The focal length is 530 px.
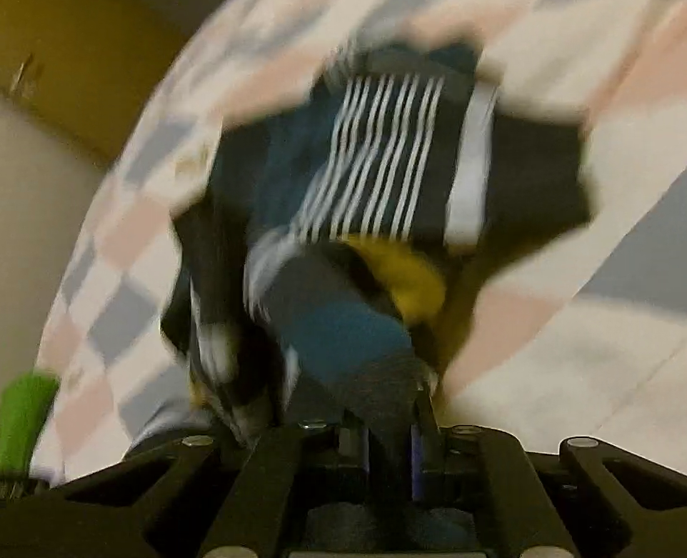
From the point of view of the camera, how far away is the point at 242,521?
67 millimetres

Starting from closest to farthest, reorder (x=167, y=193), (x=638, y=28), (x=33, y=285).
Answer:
1. (x=638, y=28)
2. (x=167, y=193)
3. (x=33, y=285)

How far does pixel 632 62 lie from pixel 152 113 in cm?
116.2

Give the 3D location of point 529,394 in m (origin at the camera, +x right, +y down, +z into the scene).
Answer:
(0.082, 0.051, 0.222)

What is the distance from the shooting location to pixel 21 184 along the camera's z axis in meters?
1.79

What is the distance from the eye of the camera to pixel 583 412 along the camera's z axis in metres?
0.20

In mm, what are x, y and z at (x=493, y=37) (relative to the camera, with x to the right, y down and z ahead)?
(117, -196, 388)

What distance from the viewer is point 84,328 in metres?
0.78

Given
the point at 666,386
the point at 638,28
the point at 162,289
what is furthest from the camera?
the point at 162,289

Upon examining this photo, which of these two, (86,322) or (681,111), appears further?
(86,322)

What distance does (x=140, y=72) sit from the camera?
215.8 cm

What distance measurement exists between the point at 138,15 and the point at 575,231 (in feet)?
8.44

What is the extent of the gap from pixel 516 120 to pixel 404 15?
0.32 m

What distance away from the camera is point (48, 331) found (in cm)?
93.9

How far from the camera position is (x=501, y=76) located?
0.36 m

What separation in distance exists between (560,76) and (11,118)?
85.69 inches

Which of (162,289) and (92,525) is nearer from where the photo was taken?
(92,525)

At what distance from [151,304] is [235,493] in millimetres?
583

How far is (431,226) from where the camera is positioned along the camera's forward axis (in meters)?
0.24

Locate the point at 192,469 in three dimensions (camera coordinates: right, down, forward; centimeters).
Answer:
(-2.5, 3.1, 8.1)

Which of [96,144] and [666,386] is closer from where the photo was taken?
[666,386]

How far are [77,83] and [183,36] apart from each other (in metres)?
0.68

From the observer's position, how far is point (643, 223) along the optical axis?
214 millimetres
